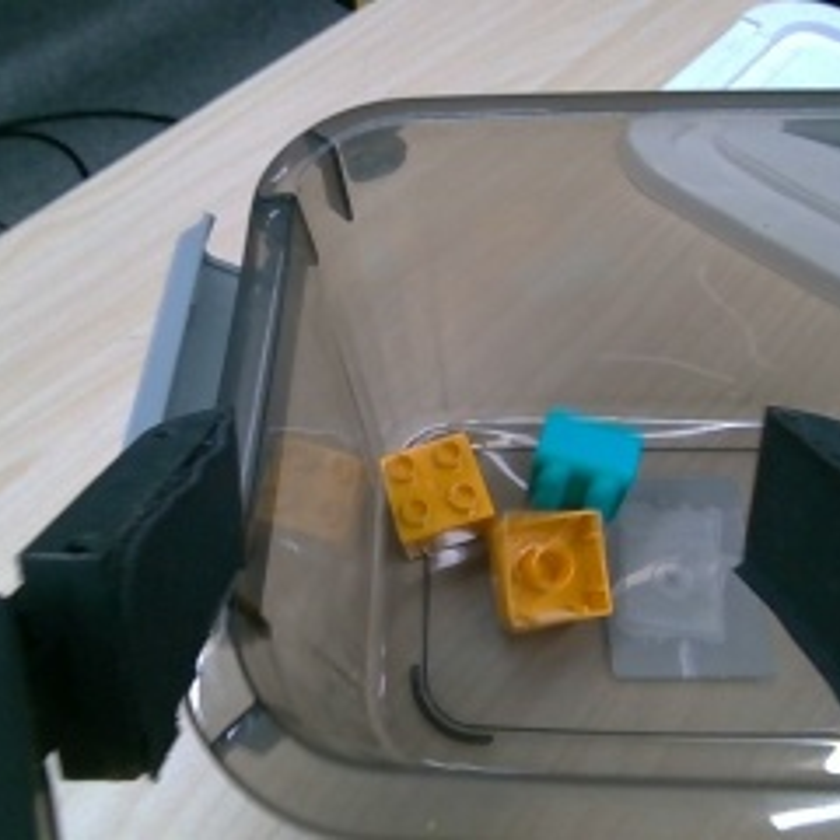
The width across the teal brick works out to 3 cm.
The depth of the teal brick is 23 cm.
